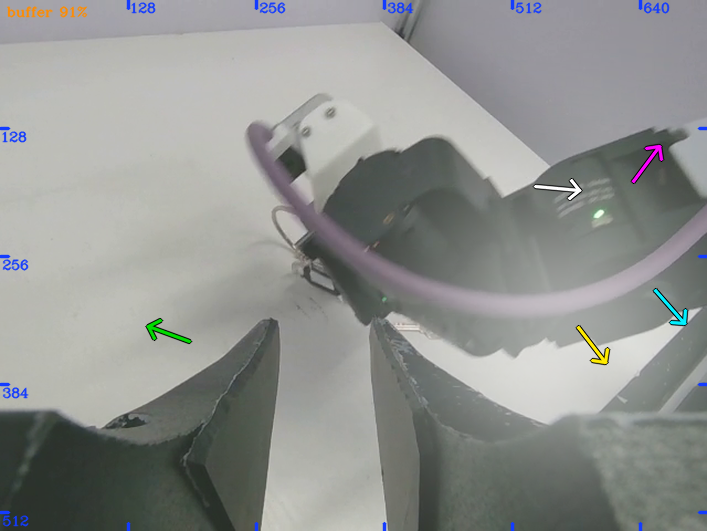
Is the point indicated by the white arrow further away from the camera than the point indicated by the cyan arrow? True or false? False
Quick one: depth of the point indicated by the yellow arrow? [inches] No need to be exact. Estimated at 20 in.
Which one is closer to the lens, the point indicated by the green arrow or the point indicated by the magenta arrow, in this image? The point indicated by the magenta arrow is closer.
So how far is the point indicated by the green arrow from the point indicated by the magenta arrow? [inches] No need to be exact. ~14 in
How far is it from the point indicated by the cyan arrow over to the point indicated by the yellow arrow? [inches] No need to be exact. Approximately 7 in.
